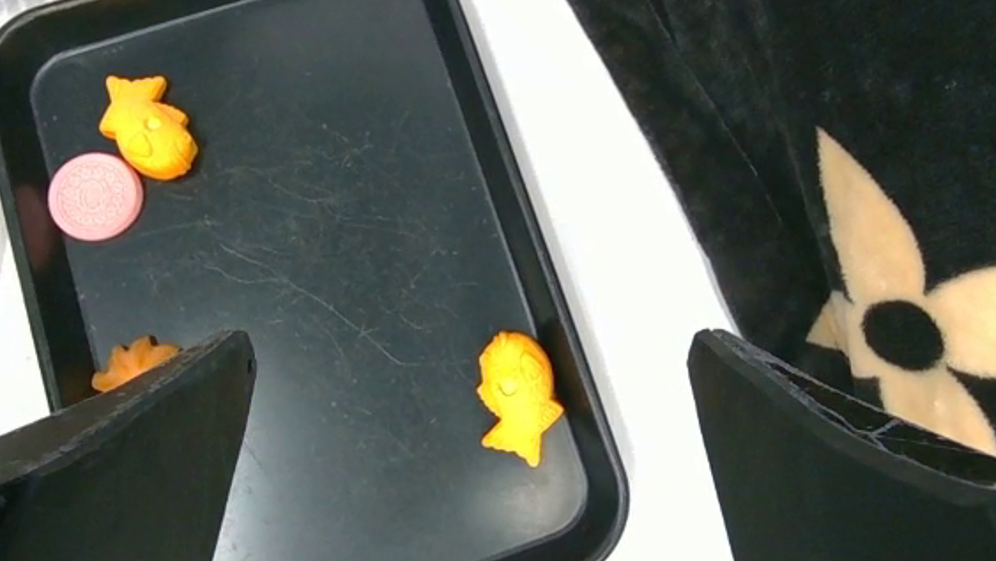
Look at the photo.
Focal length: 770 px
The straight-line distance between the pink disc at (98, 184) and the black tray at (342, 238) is 12 cm.
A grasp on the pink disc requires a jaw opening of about 5 cm.
